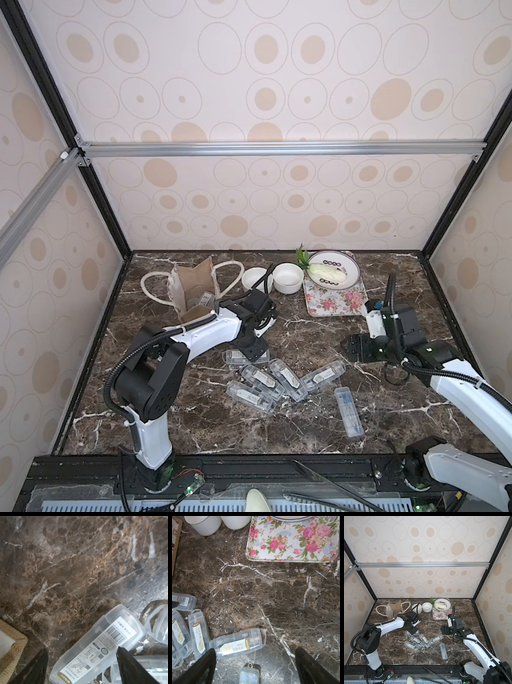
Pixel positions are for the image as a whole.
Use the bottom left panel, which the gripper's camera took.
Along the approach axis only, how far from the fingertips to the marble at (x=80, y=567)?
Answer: 0.051 m
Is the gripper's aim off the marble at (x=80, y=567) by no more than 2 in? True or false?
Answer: false
